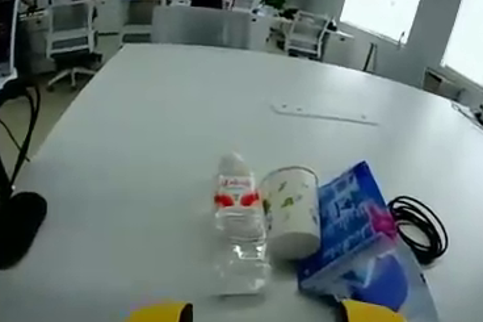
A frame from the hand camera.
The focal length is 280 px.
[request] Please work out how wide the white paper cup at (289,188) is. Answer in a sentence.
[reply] The true width of the white paper cup at (289,188) is 2 in.
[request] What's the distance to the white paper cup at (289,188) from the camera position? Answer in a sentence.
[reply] The white paper cup at (289,188) lies at roughly 11 in from the camera.
